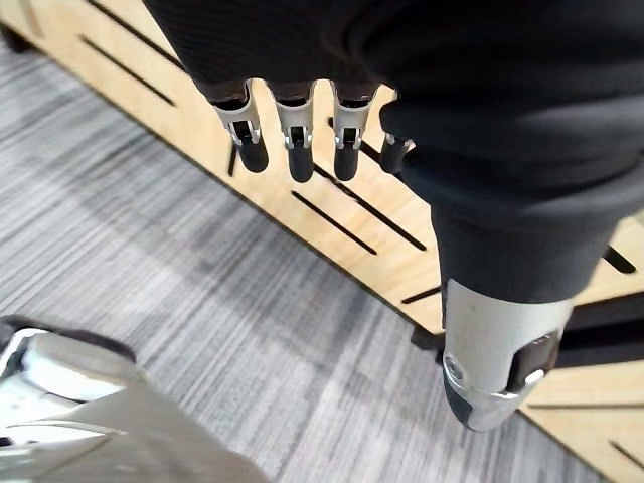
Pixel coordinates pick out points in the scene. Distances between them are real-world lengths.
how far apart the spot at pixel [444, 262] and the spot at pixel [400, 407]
79.7 centimeters
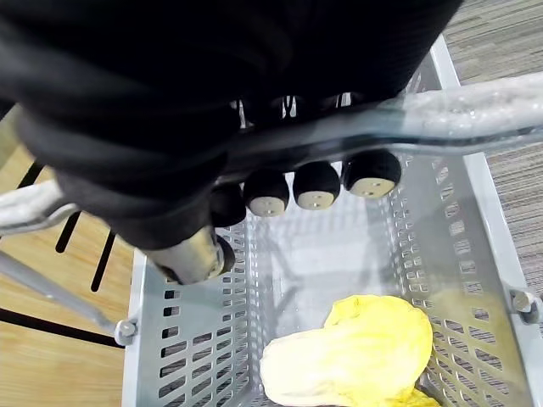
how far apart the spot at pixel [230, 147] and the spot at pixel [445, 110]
6.5 centimeters
